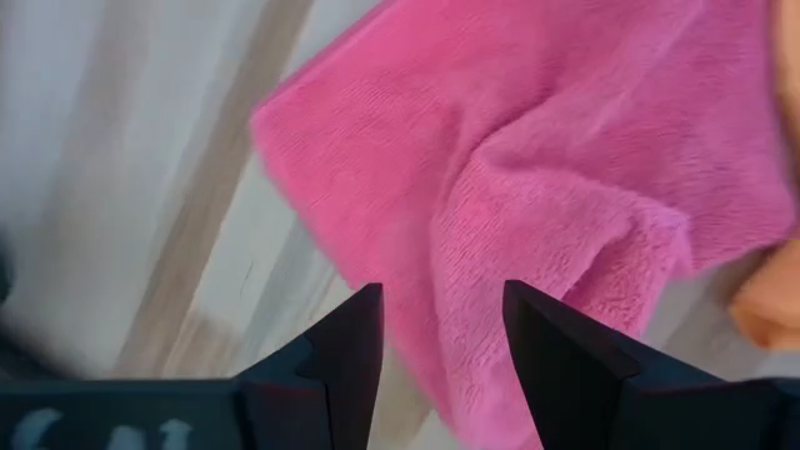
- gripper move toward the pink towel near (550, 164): 0.066 metres to the right / 0.015 metres up / 0.114 metres forward
